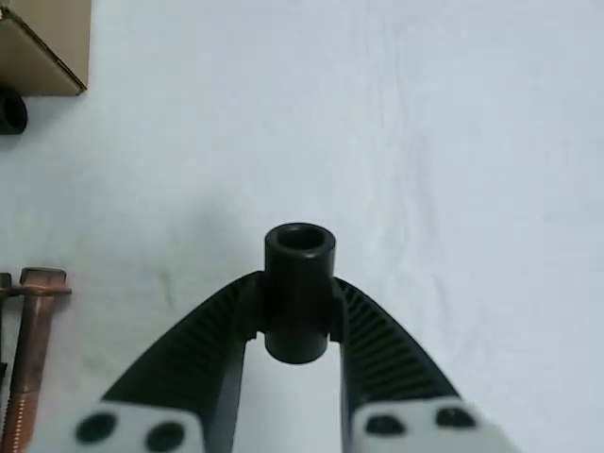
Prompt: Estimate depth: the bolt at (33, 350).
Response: 16.1 cm.

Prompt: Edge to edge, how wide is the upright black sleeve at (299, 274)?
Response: 2.2 cm.

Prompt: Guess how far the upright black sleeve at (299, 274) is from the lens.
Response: 11.7 cm.

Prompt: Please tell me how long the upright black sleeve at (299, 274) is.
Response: 4.4 cm.

